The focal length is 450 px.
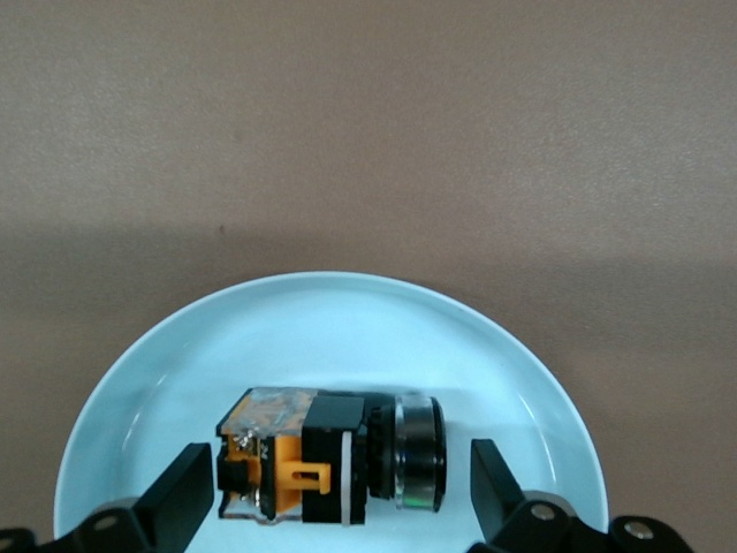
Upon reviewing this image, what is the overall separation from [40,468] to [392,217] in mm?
162

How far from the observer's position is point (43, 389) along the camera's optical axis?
163 millimetres

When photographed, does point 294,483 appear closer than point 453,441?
Yes

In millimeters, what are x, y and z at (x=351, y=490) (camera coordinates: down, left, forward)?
(59, 6, 126)

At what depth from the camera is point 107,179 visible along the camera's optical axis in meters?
0.152

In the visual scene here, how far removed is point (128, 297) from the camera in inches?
6.22

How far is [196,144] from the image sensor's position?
0.150 metres

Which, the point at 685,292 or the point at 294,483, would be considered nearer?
the point at 294,483

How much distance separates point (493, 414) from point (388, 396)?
38 mm

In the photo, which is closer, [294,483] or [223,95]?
[294,483]

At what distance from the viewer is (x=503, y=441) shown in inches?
6.27

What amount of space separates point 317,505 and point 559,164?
13.2 cm

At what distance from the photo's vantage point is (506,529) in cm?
9.8

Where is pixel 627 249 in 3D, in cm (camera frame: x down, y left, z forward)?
(-1.1, -8.8, 15.3)

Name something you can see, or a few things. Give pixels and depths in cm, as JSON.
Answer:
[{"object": "orange switch", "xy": [328, 459], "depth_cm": 12.6}, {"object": "light blue plate", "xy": [346, 324], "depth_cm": 15.4}]

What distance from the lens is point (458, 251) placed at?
0.154 metres

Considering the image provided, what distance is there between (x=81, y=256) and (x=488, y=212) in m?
0.143

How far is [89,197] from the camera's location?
15.3 centimetres
